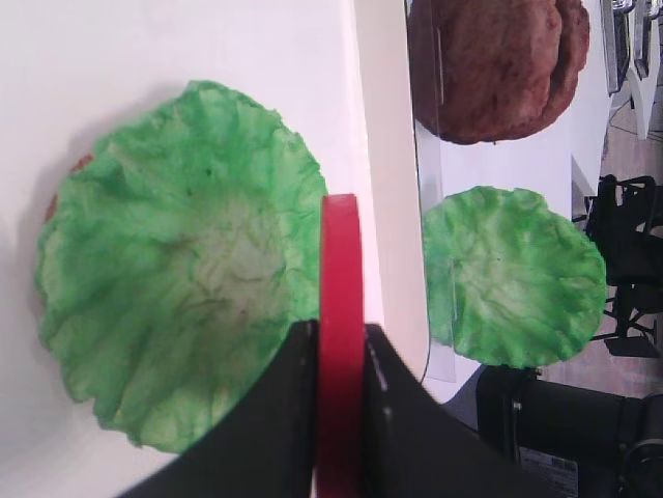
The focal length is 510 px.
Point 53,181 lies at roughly 145 mm from the camera.
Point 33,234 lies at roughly 142 mm from the camera.
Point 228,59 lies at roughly 192 mm from the camera.
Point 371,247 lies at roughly 277 mm from the camera.
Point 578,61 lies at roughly 253 mm from the camera.
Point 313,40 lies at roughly 229 mm from the camera.
